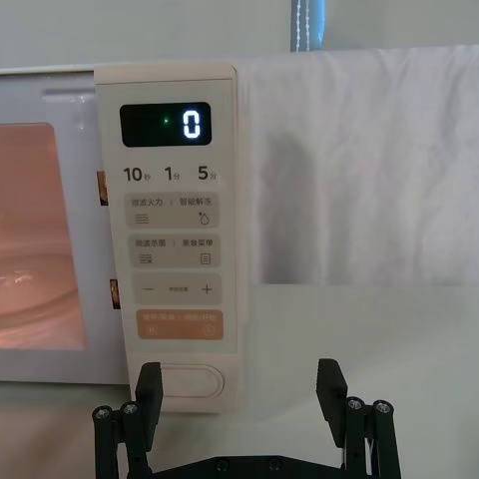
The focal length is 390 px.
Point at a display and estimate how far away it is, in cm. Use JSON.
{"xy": [152, 124], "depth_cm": 22.9}
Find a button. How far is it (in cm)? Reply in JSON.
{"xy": [200, 381], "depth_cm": 28.3}
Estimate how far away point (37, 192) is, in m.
0.55
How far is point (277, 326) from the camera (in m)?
0.42
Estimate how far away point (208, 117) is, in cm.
22.6
